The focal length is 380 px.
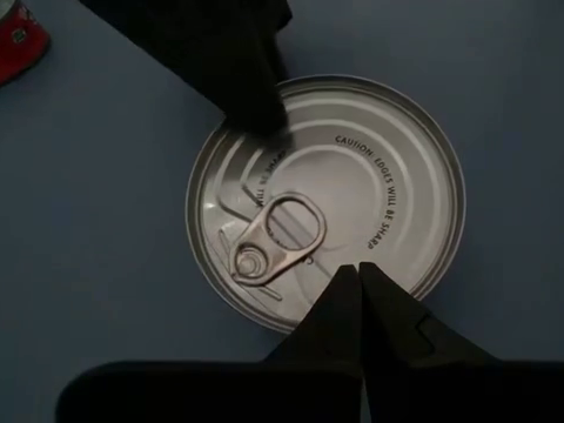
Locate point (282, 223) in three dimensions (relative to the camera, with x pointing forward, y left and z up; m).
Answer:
(0.132, 0.000, -0.004)

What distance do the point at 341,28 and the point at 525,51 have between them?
8.9 cm

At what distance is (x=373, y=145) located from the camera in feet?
0.436

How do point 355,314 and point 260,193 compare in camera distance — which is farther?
point 260,193

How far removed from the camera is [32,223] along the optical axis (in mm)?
176

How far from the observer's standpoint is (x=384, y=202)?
4.99 inches

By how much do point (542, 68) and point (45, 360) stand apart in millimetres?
228

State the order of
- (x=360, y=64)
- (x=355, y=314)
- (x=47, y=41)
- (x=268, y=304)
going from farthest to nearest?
(x=47, y=41)
(x=360, y=64)
(x=268, y=304)
(x=355, y=314)

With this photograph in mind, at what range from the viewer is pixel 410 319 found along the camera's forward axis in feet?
0.227

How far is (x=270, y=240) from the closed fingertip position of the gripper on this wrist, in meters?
0.034

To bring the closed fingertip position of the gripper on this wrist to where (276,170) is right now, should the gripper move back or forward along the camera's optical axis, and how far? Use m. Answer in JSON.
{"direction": "forward", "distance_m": 0.030}

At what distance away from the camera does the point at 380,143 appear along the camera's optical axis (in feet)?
0.434

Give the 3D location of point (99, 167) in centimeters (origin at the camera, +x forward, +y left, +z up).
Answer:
(18.4, 8.3, 2.0)

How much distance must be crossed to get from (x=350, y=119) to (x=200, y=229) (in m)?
0.065

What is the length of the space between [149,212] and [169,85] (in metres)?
0.077

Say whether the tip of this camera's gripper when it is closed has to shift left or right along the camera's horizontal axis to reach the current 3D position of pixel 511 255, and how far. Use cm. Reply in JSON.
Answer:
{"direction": "right", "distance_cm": 5.5}

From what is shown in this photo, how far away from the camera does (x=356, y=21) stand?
199mm

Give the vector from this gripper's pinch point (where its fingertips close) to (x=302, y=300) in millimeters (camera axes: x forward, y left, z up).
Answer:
(13, 14, -9)

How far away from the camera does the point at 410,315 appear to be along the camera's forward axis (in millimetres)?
70

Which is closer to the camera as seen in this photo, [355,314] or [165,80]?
[355,314]

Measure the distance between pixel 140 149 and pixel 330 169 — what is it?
3.82 inches

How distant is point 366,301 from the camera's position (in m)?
0.082

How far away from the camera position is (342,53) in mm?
189

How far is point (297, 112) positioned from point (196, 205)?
0.162 ft

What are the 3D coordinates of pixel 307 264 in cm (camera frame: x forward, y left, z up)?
(12.6, -0.9, -1.8)

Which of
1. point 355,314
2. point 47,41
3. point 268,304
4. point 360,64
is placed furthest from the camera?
point 47,41
